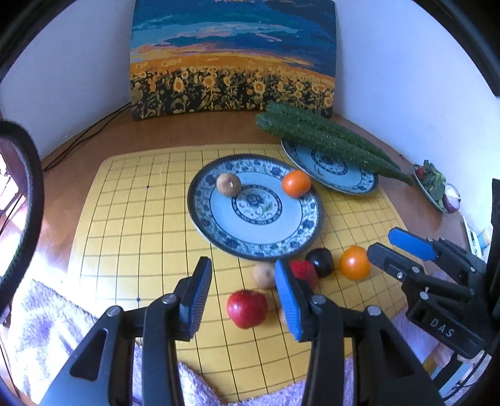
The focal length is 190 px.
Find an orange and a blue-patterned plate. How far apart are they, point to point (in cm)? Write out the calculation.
Orange: at (355, 264), depth ≈ 15.1 cm
Blue-patterned plate: at (259, 224), depth ≈ 19.3 cm
Gap in the image plane ≈ 9.5 cm
Depth gap = 19.3 − 15.1 = 4.2 cm
Total distance = √(gap in the image plane² + depth gap²) = √(9.5² + 4.2²) = 10.4 cm
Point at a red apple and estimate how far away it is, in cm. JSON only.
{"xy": [247, 306], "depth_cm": 12.1}
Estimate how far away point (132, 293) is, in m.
0.138
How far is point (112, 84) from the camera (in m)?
0.284
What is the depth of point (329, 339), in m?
0.051
